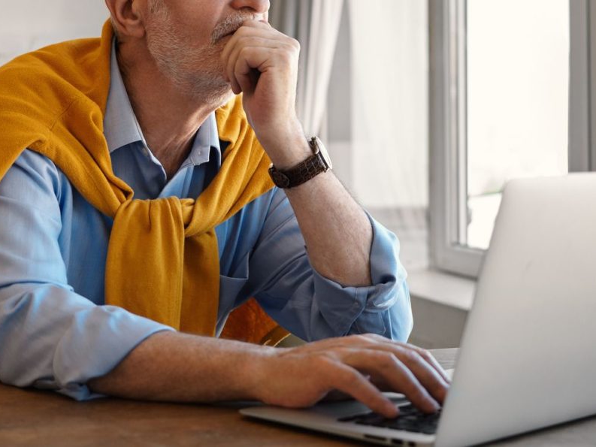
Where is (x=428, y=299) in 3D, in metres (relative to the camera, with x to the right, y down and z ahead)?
(0.37, 0.21, 2.59)

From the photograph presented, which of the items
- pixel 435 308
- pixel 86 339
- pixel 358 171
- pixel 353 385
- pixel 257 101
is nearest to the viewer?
pixel 353 385

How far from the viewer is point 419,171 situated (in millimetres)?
3077

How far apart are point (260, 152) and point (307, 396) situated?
30.2 inches

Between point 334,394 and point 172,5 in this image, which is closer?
point 334,394

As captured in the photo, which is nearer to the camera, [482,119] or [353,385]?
[353,385]

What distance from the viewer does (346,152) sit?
3.47 meters

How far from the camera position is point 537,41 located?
8.20ft

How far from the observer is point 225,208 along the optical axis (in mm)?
1471

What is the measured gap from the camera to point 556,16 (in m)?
2.40

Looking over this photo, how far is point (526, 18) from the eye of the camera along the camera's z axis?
256 centimetres

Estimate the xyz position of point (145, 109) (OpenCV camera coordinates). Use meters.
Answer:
(-0.25, -0.19, 1.53)

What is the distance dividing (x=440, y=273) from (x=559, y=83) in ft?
2.79

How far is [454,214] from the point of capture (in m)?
2.99

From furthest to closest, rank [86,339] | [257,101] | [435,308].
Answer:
[435,308] > [257,101] > [86,339]

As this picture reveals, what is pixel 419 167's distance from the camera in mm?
3077

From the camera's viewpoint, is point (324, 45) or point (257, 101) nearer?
point (257, 101)

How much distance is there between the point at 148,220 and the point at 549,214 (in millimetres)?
798

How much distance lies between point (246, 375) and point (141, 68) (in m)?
0.79

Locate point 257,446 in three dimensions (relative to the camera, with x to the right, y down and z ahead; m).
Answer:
(-0.03, 0.19, 0.77)

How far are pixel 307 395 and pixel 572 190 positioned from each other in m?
0.31

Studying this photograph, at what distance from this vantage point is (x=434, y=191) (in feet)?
9.95

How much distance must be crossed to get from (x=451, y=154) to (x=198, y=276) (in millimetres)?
1634
